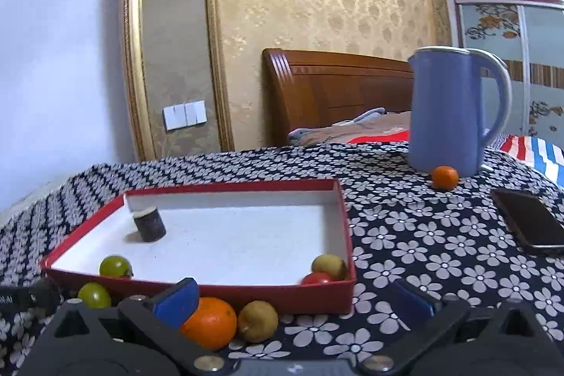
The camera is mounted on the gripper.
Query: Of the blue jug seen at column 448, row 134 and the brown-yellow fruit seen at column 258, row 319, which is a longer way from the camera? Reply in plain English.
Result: From the camera's viewpoint, the farther of the blue jug seen at column 448, row 134 and the brown-yellow fruit seen at column 258, row 319 is the blue jug.
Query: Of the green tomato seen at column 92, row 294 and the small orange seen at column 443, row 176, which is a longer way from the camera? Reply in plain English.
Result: From the camera's viewpoint, the farther of the green tomato seen at column 92, row 294 and the small orange seen at column 443, row 176 is the small orange.
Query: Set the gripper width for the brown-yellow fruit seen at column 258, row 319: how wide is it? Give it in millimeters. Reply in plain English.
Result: A gripper closing on the brown-yellow fruit seen at column 258, row 319 needs an opening of about 28 mm.
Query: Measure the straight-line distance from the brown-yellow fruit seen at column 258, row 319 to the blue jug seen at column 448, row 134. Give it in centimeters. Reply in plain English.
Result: The blue jug seen at column 448, row 134 lies at a distance from the brown-yellow fruit seen at column 258, row 319 of about 44.0 cm.
